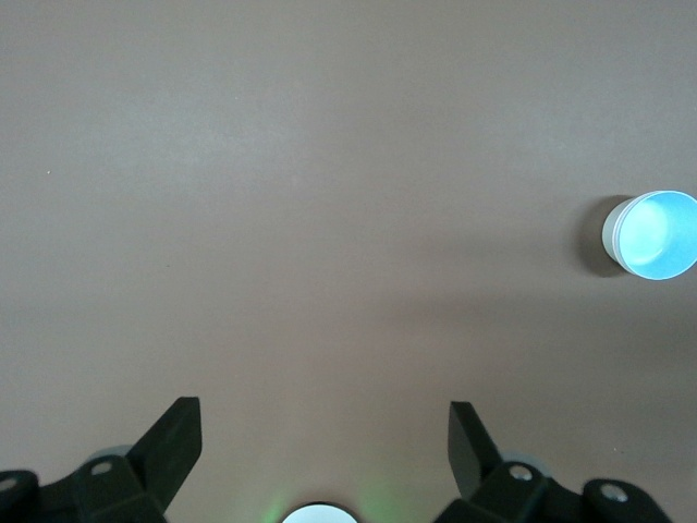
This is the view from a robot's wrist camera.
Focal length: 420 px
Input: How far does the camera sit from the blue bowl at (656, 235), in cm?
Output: 58.4 cm
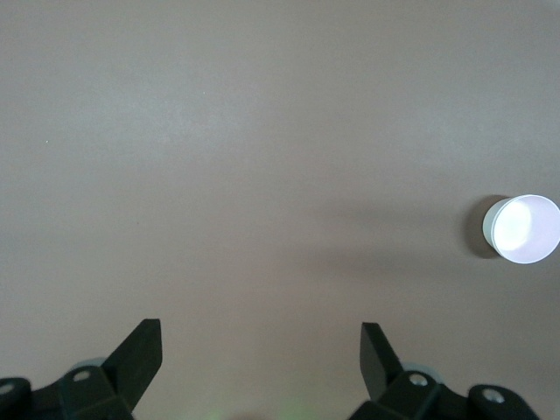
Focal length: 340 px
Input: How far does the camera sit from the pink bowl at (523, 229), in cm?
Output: 59.0 cm
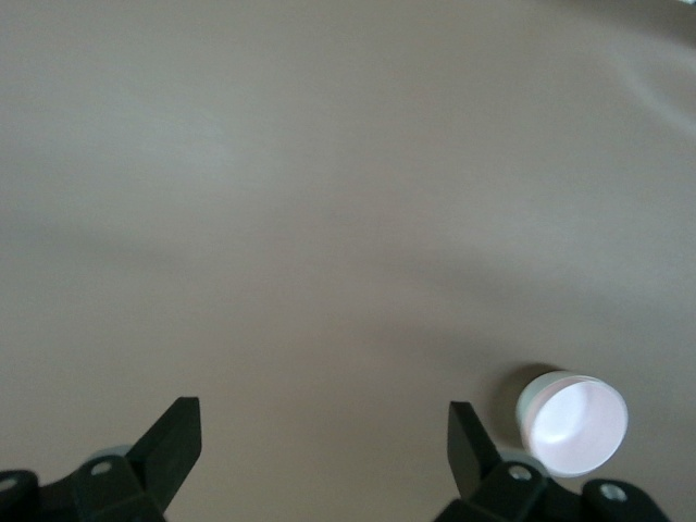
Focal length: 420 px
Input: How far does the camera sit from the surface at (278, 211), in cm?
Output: 50.1 cm
